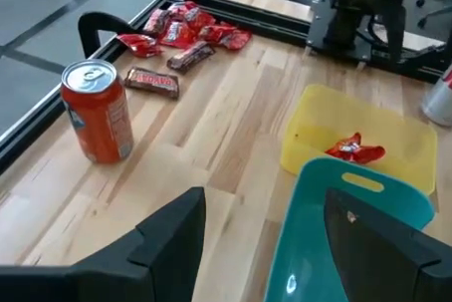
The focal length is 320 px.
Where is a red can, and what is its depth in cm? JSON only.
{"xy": [92, 90], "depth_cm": 32.9}
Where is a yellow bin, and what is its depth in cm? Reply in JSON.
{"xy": [331, 116], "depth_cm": 48.5}
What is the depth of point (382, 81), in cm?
61.1
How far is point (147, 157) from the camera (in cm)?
43.2
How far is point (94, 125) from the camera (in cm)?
35.4
